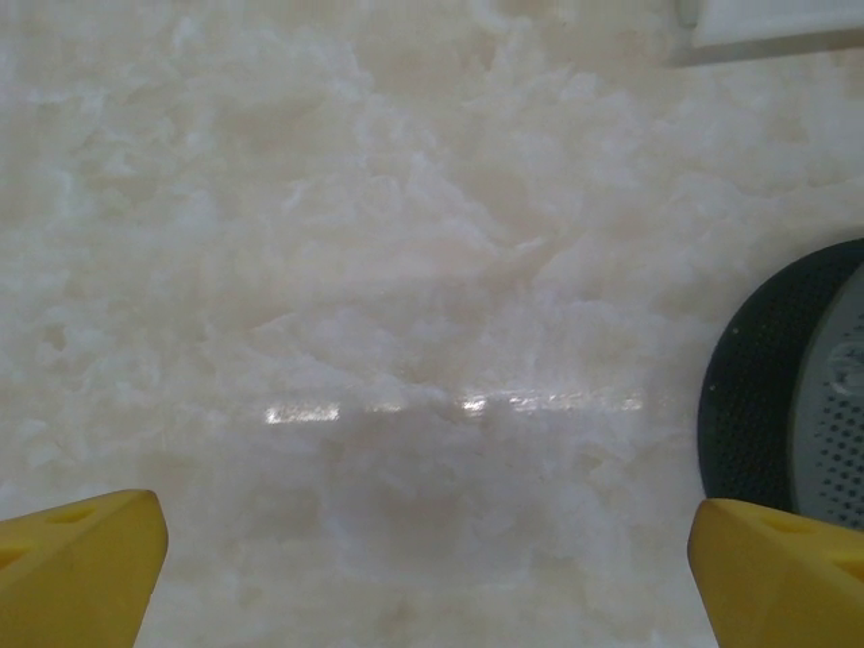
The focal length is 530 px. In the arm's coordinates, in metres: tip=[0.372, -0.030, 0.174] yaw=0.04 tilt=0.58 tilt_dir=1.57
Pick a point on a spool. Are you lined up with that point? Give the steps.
Spool: at (756, 407)
Where the gripper would land: (417, 443)
Error right in the picture ≈ 0.160 m
Error up in the picture ≈ 0.018 m
Picture right, in the arm's axes = (cos(yaw), sin(yaw)) = (cos(0.04), sin(0.04)) = (0.999, 0.040)
Picture up, in the arm's axes = (-sin(yaw), cos(yaw)) = (-0.040, 0.999)
Move = error right · picture right + error up · picture up = 0.160 · (0.999, 0.040) + 0.018 · (-0.040, 0.999) = (0.159, 0.024) m
Target = tip + move = (0.372, -0.030) + (0.159, 0.024) = (0.531, -0.006) m
Distance to move = √(0.159² + 0.024²) = 0.161 m
Lined up (within 0.02 m)? 0.161 ≥ 0.02, so no
